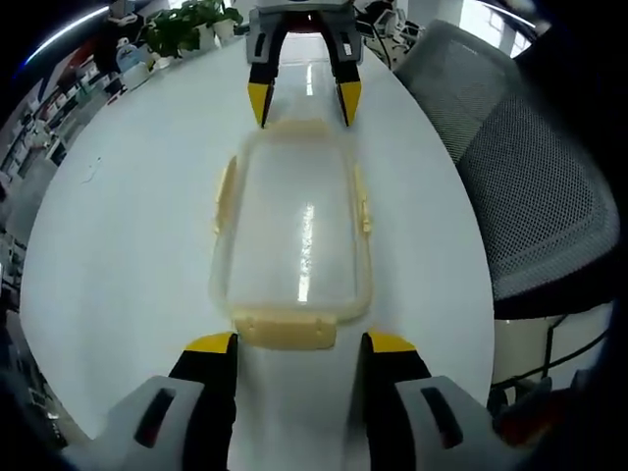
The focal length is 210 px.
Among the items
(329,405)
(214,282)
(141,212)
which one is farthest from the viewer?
(141,212)

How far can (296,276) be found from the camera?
0.143 metres

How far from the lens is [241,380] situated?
11.4 centimetres

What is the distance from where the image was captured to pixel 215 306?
0.443 ft

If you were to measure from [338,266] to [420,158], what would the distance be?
14.9 centimetres

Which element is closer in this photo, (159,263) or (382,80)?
(159,263)

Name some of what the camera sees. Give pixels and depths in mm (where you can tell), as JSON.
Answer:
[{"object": "white table", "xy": [128, 226]}, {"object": "end latch", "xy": [285, 331], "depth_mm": 120}]

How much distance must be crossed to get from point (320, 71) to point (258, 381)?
428mm

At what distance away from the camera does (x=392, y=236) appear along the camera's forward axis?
0.499ft

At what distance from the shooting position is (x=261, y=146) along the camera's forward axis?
0.643 ft

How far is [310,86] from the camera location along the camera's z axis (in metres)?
0.251

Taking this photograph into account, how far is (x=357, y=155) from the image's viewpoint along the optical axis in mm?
187

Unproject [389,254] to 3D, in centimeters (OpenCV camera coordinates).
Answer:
(6.0, 1.3, 14.7)

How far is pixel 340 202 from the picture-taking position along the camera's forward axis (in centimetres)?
16.5

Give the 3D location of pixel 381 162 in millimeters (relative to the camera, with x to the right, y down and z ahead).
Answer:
(70, -72, 183)

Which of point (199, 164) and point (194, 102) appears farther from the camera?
point (194, 102)

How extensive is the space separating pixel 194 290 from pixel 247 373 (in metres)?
0.073

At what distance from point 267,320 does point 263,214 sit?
82 mm
